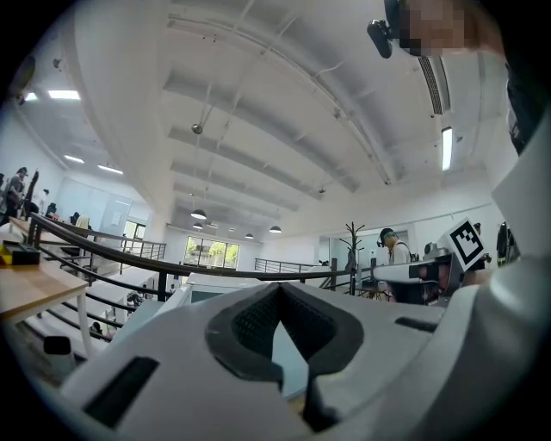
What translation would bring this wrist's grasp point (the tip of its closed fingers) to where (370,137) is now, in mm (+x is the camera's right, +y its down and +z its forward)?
(1880, -1715, 1924)

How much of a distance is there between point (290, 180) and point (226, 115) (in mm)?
2804

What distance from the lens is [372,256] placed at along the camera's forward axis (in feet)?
11.642

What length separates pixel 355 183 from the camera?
4.044 m

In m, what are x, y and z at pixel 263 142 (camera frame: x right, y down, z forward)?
(-0.338, -1.951, 3.005)

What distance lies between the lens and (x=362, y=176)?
11.892 feet

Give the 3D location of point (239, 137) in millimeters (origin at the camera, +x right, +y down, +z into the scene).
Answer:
(-936, -2054, 2870)

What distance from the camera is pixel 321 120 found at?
218.5 centimetres

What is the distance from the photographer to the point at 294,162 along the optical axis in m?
3.603

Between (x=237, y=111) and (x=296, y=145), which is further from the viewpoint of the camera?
(x=296, y=145)

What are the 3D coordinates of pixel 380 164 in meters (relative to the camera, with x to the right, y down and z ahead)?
(2.624, -1.402, 2.628)

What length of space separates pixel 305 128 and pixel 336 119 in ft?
2.694

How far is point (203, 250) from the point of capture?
5441 millimetres

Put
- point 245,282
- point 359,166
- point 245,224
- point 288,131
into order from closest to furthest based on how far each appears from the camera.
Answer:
point 245,282
point 288,131
point 359,166
point 245,224

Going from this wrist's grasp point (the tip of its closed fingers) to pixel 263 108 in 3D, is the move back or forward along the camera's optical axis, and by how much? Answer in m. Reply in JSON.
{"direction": "forward", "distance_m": 1.969}

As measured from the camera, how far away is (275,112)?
215.9cm

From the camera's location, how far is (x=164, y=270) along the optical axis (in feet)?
2.357

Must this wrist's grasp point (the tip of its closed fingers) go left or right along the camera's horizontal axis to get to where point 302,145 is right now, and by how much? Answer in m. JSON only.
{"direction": "right", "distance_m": 0.614}

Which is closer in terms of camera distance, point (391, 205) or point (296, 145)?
point (296, 145)

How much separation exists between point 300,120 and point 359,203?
11.479ft

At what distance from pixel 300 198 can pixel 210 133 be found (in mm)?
4041

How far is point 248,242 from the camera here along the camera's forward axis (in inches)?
247.22

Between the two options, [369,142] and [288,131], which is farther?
[288,131]

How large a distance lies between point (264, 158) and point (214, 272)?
3472 millimetres

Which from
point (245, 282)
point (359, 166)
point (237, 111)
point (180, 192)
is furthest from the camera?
point (180, 192)

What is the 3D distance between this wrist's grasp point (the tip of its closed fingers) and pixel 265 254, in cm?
610.0

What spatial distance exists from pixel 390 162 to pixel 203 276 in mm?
4221
